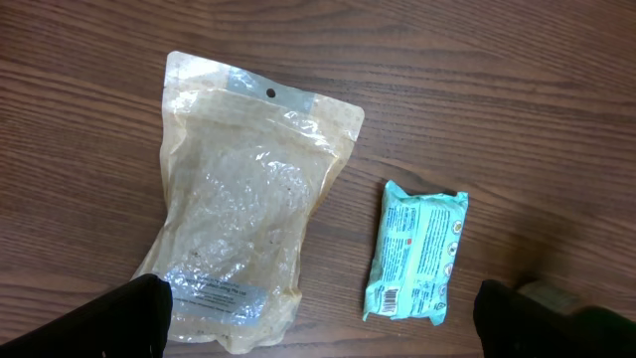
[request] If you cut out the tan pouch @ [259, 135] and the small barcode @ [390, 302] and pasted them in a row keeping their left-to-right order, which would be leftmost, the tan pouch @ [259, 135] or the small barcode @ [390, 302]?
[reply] the tan pouch
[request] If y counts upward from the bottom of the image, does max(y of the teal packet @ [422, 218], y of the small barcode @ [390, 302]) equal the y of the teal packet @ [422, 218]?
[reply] yes
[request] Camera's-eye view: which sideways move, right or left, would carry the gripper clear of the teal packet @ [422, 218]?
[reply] left
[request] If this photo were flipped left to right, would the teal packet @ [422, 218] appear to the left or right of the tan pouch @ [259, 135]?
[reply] left
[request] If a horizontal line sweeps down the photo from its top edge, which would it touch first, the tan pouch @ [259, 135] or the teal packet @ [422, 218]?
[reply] the tan pouch
